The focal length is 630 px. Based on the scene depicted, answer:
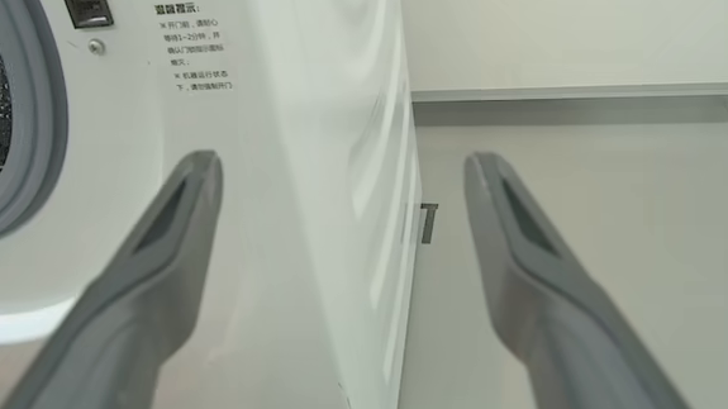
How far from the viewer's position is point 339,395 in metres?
0.417

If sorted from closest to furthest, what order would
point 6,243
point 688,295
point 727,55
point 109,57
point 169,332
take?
point 169,332 < point 109,57 < point 6,243 < point 688,295 < point 727,55

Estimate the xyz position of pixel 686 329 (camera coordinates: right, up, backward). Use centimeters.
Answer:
(32.3, -12.5, -66.0)

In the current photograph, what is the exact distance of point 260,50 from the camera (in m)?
0.272

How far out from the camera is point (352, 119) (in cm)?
44.0

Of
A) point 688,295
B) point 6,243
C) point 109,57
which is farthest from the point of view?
point 688,295

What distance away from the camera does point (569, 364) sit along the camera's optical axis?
0.249 ft

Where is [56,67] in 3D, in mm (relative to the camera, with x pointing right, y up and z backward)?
(-164, 73, -311)

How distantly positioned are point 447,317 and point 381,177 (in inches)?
8.89

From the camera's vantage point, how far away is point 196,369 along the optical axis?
41.8cm

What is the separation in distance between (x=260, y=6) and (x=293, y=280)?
15.8cm

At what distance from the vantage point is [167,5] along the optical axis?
0.261 meters

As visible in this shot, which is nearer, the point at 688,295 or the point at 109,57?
the point at 109,57

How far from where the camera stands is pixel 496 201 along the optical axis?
0.102m

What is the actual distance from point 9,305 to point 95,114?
0.196m

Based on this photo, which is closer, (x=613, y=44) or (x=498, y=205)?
(x=498, y=205)

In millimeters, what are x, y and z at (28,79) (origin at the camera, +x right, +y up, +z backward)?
(-179, 67, -311)

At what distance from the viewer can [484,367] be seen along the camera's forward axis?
2.136 feet

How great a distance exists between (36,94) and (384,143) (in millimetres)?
320

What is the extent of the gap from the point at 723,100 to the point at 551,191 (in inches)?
14.11

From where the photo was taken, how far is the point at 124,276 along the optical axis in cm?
8.0

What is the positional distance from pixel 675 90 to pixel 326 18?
706 mm
